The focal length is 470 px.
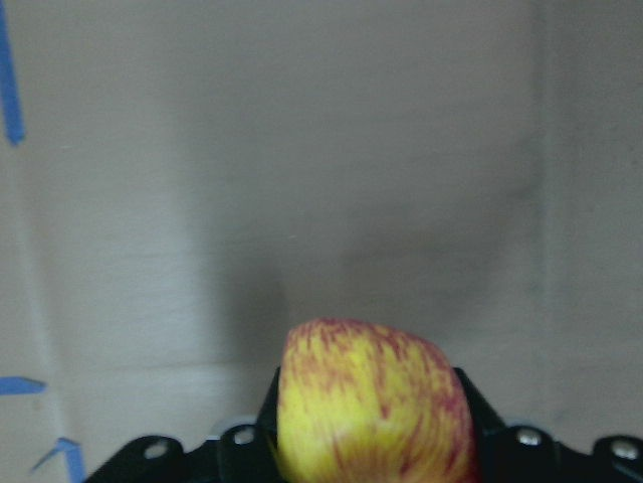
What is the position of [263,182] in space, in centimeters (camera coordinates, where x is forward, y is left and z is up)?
(22.8, 3.2, 2.8)

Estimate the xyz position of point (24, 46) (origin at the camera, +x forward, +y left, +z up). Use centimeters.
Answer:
(22.6, 14.8, 9.4)

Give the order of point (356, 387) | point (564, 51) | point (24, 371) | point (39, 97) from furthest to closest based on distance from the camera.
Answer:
point (24, 371) > point (39, 97) > point (564, 51) > point (356, 387)

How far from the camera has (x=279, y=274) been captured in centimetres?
23.6

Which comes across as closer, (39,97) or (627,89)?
(627,89)

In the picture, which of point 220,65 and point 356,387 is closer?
point 356,387

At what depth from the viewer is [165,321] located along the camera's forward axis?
0.247m

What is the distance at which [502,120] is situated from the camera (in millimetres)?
212

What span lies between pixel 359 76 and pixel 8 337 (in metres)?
0.234

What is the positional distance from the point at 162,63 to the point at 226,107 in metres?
0.036

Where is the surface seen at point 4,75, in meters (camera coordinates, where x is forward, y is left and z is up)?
(0.229, 0.160, 0.081)

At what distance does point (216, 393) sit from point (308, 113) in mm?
154

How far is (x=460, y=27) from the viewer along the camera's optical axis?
207 millimetres

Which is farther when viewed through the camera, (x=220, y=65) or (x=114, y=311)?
(x=114, y=311)

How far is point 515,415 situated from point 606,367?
5.0 centimetres

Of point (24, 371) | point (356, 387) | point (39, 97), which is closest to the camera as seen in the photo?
point (356, 387)

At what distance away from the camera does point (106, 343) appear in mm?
253

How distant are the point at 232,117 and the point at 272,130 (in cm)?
2.0

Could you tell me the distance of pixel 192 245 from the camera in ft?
0.780

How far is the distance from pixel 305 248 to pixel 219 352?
7.4 cm

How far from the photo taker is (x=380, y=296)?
234 millimetres

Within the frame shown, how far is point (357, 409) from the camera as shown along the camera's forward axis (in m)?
0.108

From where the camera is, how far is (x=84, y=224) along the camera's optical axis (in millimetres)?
241
